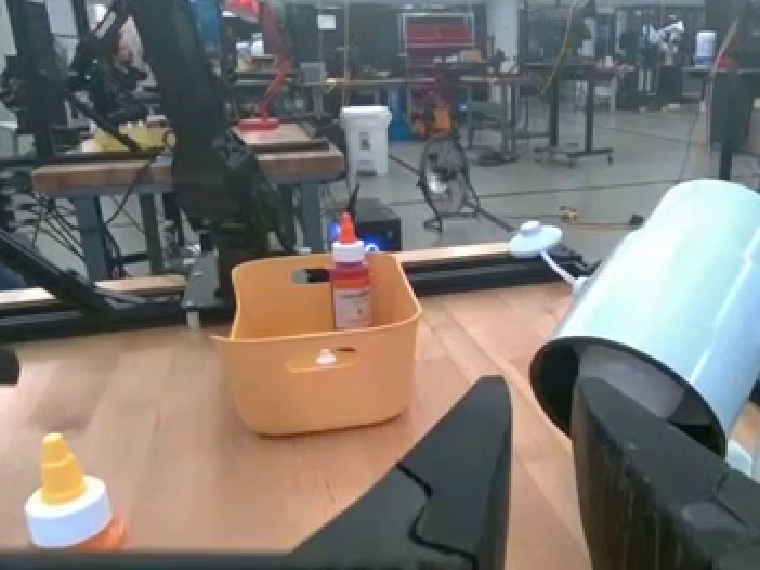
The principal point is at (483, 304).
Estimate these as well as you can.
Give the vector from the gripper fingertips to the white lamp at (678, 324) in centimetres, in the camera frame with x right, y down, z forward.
[8.5, -0.6, 23.2]
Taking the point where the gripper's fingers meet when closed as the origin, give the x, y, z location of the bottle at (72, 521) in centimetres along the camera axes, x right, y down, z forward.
[-15.8, 6.2, 14.4]
